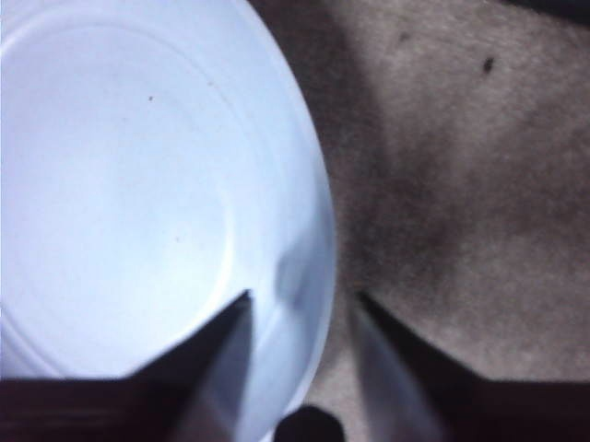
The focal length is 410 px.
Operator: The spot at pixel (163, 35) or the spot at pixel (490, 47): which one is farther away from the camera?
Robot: the spot at pixel (163, 35)
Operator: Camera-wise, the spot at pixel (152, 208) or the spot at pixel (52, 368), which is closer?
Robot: the spot at pixel (152, 208)
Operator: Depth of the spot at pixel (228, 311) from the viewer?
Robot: approximately 111 mm
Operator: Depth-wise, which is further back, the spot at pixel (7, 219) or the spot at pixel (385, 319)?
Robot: the spot at pixel (7, 219)
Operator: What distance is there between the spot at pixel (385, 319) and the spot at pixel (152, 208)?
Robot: approximately 88 mm
